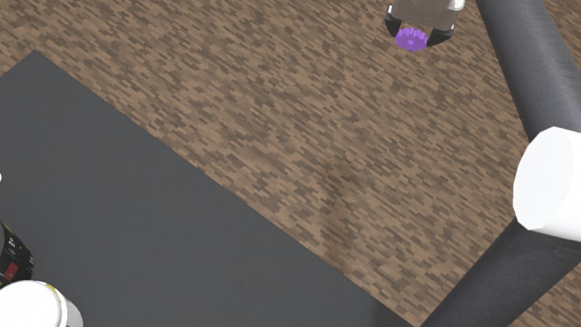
By my estimate, the gear located at [411, 39] is 0.77 m from the camera.
Pixel [244, 177] sits 1.77 m from the camera.
Between pixel [248, 65] and pixel [72, 305], the greater distance from the camera belongs to pixel [248, 65].
Ranking pixel [467, 69] and pixel [225, 319] by depth, the farther comes out as pixel [467, 69].
The segment joining pixel [248, 65] and the gear located at [411, 39] has a length of 1.25 m.
The Euclidean distance from pixel [98, 55] to pixel [548, 34] measures 1.76 m.
By my estimate, pixel [548, 34] is 0.35 m from the camera.
The real-world distance between pixel [467, 69] and pixel [244, 177] is approximately 1.01 m.
